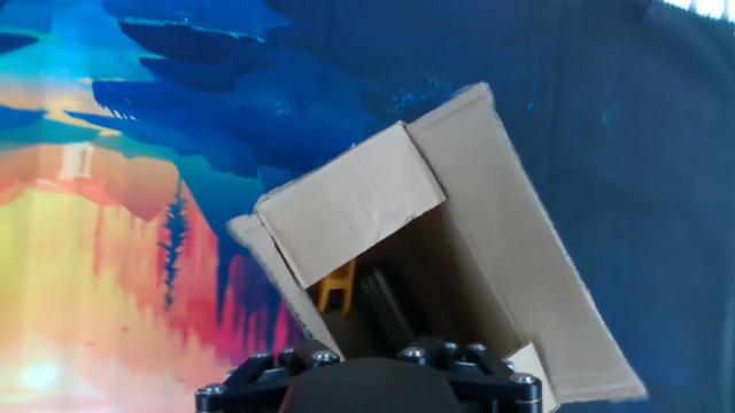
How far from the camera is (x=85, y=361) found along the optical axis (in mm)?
419

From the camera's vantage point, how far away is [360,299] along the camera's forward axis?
0.441 meters

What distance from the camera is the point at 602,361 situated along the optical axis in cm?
29.9

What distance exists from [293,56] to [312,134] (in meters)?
0.070

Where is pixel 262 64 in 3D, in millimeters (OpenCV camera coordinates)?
(-94, -128, 448)

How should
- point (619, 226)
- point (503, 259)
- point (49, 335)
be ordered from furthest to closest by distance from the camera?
point (619, 226) > point (49, 335) > point (503, 259)

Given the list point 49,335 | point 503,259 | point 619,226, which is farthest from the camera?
point 619,226

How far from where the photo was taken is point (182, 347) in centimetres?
43.2

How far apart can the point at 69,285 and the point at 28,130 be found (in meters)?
0.127

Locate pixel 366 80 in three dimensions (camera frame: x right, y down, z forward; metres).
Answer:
(-0.005, -0.119, 0.465)

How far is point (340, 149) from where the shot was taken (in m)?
0.459

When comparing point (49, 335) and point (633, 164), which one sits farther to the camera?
point (633, 164)

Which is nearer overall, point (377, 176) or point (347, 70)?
point (377, 176)

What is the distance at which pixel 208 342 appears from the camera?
0.436m

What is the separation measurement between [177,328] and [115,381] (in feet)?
0.206

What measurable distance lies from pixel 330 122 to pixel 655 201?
0.329 meters

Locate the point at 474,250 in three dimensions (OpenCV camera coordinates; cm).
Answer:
(6.3, 2.3, 31.7)

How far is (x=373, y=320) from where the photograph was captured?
0.440 meters

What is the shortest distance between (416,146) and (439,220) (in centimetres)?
6.0

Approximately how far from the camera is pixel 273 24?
1.478 ft

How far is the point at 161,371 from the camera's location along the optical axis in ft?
1.407

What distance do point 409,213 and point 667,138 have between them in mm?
349

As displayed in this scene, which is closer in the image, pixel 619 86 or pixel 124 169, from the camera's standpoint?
pixel 124 169
